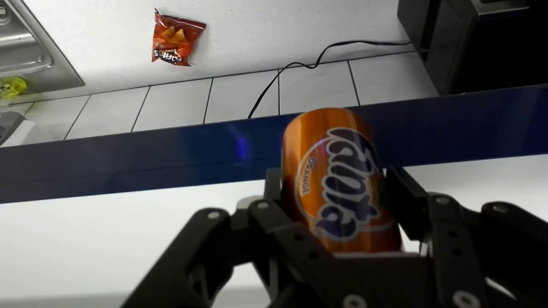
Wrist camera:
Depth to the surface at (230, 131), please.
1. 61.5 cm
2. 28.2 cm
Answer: 2. 28.2 cm
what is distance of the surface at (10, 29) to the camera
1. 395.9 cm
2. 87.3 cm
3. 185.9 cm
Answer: 2. 87.3 cm
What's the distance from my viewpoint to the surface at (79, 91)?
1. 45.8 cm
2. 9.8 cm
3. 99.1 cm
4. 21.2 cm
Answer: 3. 99.1 cm
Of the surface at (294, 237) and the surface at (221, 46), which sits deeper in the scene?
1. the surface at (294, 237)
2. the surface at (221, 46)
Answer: 2. the surface at (221, 46)
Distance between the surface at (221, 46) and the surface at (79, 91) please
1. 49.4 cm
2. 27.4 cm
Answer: 1. 49.4 cm
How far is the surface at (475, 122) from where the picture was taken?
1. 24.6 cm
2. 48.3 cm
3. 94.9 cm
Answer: 1. 24.6 cm
